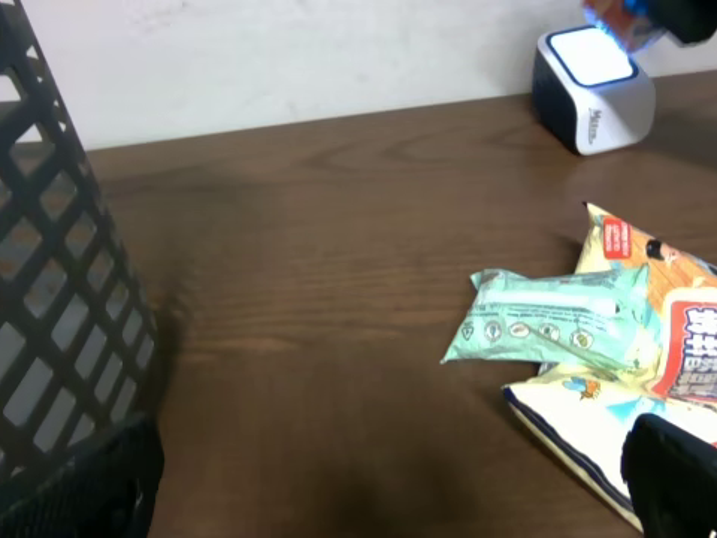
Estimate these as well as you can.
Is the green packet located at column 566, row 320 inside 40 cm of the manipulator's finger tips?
yes
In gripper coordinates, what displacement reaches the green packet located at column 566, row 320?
right: 10.4 cm, then down: 7.9 cm, then forward: 17.1 cm
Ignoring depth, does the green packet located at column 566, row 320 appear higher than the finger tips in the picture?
yes
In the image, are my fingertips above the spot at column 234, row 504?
yes
